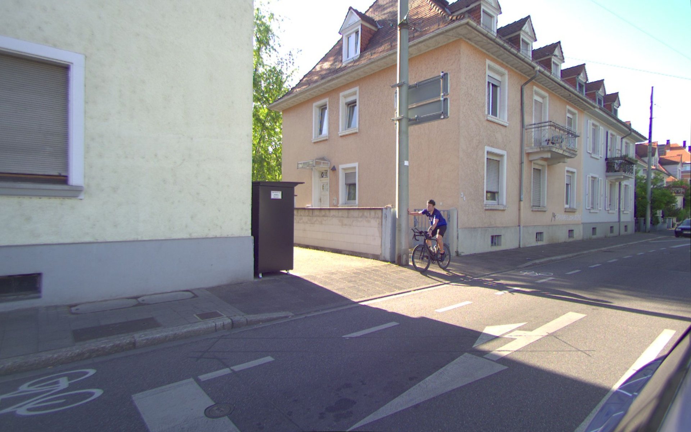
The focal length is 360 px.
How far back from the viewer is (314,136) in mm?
18496

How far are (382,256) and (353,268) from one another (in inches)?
67.1

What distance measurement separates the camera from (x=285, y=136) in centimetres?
2075

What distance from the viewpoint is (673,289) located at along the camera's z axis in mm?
7182

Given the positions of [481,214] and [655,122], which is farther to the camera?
[655,122]

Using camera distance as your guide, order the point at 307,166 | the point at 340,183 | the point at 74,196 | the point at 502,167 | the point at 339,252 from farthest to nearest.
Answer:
the point at 307,166 → the point at 340,183 → the point at 502,167 → the point at 339,252 → the point at 74,196

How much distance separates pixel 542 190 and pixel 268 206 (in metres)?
14.6

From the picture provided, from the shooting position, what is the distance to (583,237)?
20.2 metres

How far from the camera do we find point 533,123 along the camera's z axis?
622 inches

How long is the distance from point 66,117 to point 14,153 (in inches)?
32.5

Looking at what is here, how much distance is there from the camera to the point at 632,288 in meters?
7.29

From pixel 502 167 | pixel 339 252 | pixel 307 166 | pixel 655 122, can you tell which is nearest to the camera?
pixel 339 252

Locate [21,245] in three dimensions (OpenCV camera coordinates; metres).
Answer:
(-4.43, 0.45, 4.95)

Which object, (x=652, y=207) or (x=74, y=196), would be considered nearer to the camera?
(x=74, y=196)

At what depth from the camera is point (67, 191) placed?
5251mm

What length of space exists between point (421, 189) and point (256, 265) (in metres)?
7.79

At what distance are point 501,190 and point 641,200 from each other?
84.0ft

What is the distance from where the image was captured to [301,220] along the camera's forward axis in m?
13.4

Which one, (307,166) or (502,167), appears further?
(307,166)

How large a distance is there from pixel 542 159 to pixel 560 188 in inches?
101

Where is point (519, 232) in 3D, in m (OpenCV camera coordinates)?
(7.43, 0.84, 14.91)

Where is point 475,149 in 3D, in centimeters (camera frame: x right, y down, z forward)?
(480, -215, 1272)

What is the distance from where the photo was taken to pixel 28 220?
5.05 metres
